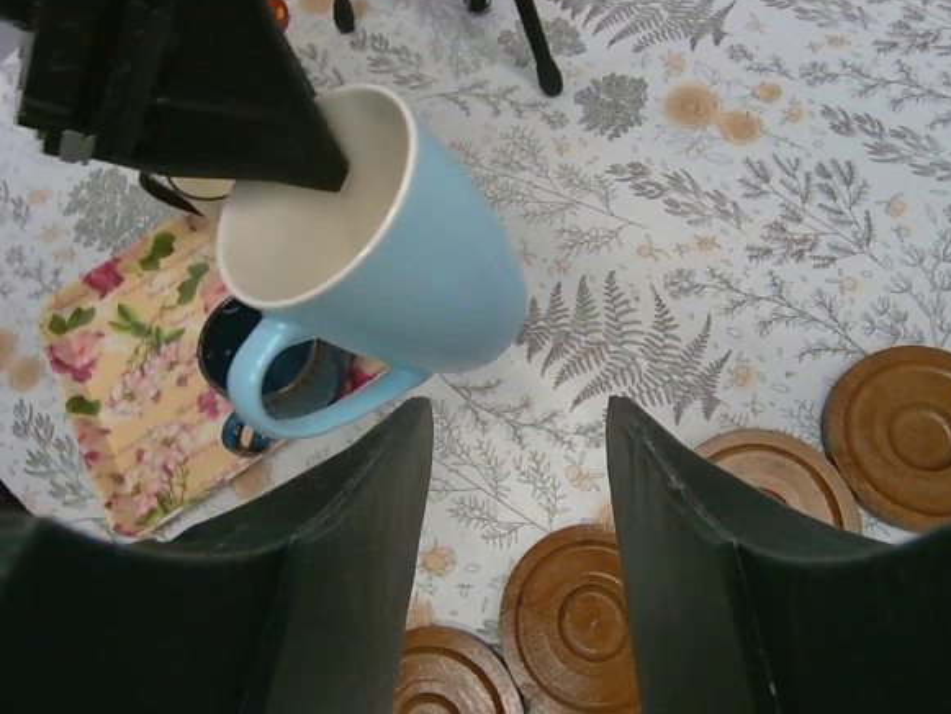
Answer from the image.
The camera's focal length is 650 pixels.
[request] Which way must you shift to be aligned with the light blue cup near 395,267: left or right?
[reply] left
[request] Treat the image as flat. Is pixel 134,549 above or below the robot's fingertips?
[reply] below
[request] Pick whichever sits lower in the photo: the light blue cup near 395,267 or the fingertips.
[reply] the fingertips
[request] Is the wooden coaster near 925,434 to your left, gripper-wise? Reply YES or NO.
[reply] NO
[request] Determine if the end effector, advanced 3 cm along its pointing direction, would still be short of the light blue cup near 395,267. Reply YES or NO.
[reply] YES
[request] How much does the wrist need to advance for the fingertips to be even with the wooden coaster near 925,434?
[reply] approximately 11.2 cm
